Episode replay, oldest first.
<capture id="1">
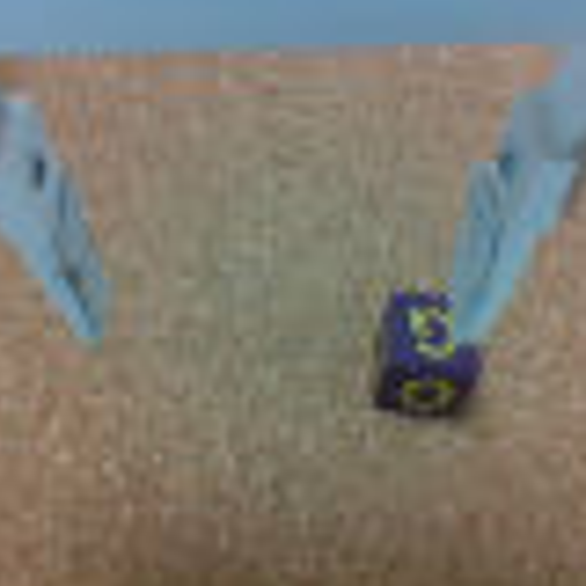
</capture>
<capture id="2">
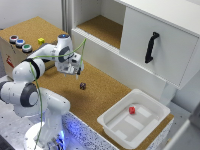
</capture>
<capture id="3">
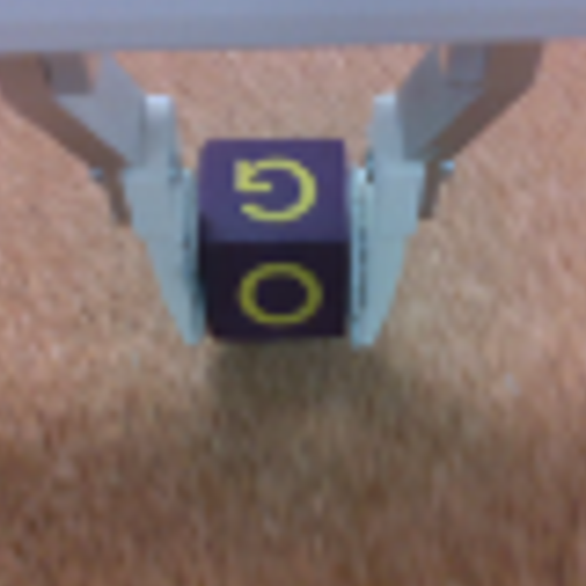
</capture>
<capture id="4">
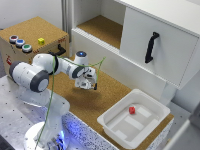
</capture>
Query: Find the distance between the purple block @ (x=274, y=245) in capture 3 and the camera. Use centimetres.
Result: 17.0 centimeters
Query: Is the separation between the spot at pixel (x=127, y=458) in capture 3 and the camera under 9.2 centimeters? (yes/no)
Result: No
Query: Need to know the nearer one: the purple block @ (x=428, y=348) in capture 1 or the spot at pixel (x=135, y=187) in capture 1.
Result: The purple block @ (x=428, y=348) in capture 1
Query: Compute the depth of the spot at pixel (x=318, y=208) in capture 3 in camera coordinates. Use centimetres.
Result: 17.4 centimeters
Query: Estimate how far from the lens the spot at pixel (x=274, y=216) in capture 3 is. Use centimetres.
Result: 17.3 centimeters
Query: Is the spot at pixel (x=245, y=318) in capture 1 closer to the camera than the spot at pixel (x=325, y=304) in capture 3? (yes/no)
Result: No
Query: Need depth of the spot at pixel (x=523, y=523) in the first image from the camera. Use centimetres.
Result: 28.9 centimeters
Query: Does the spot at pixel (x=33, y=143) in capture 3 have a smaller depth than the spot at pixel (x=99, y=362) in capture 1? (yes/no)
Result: Yes
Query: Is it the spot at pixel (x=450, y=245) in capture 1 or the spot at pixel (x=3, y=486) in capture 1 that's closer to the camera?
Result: The spot at pixel (x=3, y=486) in capture 1
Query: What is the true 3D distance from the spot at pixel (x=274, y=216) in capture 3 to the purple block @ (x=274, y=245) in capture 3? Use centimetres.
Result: 0.8 centimeters
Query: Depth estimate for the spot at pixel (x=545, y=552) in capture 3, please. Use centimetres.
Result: 17.0 centimeters
